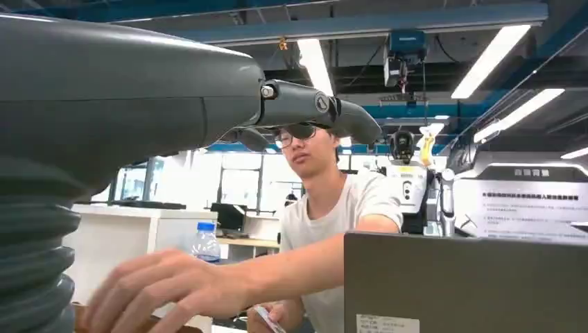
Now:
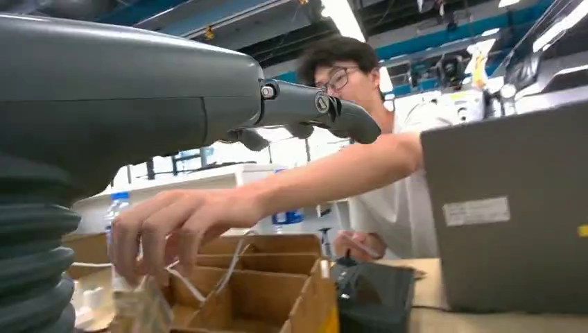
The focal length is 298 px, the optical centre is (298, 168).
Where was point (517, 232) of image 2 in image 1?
out of view
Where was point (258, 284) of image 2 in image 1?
out of view
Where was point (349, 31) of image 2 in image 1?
[320, 84]
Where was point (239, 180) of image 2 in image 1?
[153, 226]
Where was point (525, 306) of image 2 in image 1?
out of view
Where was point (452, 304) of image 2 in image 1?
out of view
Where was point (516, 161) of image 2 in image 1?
[435, 284]
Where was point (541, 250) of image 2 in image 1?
out of view
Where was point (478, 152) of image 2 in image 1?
[399, 266]
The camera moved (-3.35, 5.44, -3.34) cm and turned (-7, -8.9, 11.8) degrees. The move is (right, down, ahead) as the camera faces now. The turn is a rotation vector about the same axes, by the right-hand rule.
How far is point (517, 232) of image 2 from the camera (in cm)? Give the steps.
Same point in image 1: out of view, so can't triangulate
Estimated depth ≈ 33.8 cm
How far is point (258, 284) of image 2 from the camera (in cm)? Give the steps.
Same point in image 1: out of view, so can't triangulate
Estimated depth ≈ 31.7 cm
